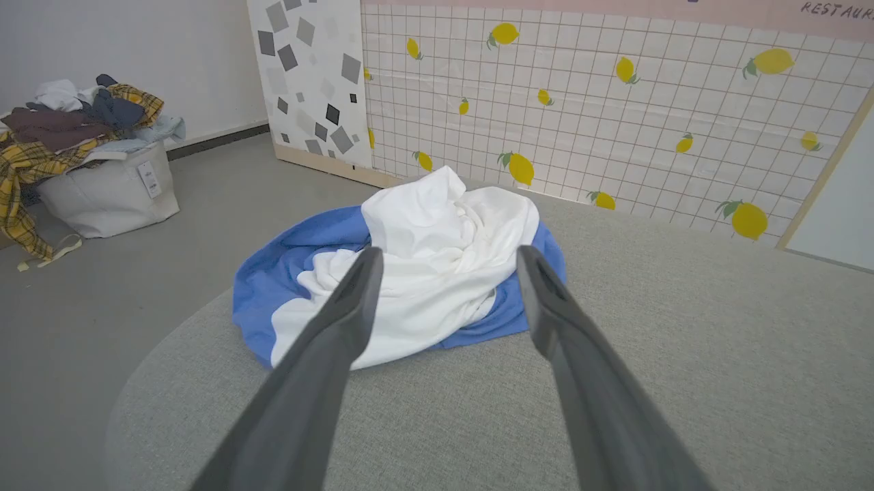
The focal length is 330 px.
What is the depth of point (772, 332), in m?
0.271
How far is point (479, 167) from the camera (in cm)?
106.7
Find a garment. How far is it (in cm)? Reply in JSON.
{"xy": [450, 297], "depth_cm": 25.9}
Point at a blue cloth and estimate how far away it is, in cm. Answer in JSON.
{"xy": [332, 230], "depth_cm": 35.5}
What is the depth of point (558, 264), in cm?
31.0
